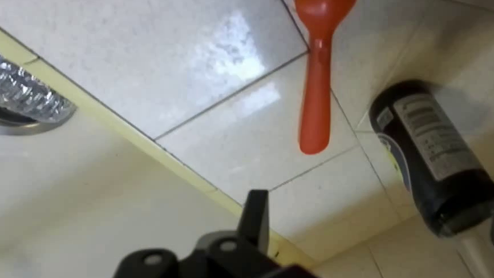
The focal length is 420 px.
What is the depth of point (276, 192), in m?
0.34
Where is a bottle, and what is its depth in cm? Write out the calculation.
Pixel: (447, 181)
Edge pixels: (383, 91), (475, 225)
Apparent size = sqrt((475 - 383)**2 + (225 - 91)**2) = 163 px
Physical size ~ 10.2 cm
Depth = focal length * physical size / apparent size = 420 * 10.2 / 163 = 26.3 cm
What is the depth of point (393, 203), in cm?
42.4
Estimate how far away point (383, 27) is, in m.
0.24
